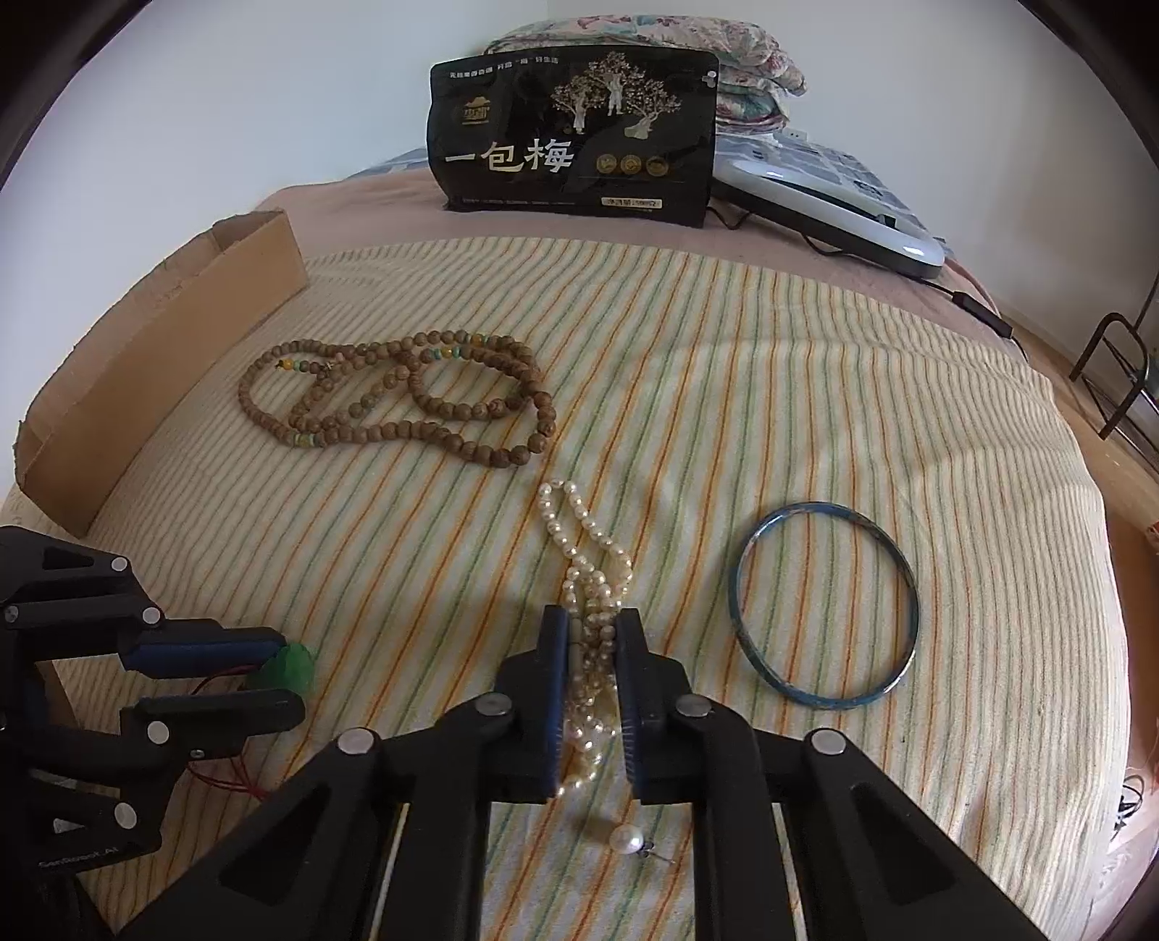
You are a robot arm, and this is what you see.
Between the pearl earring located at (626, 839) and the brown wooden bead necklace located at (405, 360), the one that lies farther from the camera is the brown wooden bead necklace.
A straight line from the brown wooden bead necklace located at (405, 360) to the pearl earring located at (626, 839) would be 7.9 inches long.
